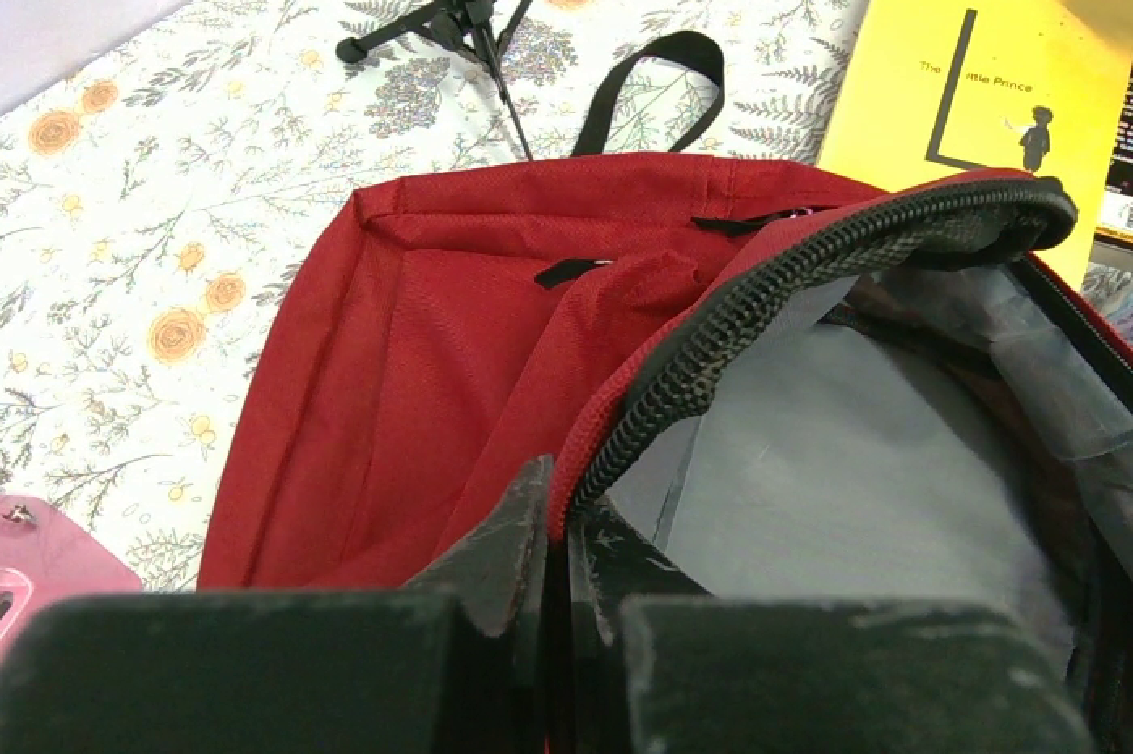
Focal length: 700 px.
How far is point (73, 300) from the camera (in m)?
0.457
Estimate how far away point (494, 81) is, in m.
0.472
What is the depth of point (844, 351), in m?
0.331
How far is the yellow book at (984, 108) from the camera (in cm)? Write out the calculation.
True size ≈ 14.8 cm
Edge pixels: (845, 77), (1114, 138)
Apparent size = √((1114 - 845)² + (138 - 77)²) = 276 px
Depth = focal length × true size / apparent size = 700 × 14.8 / 276 = 37.5 cm
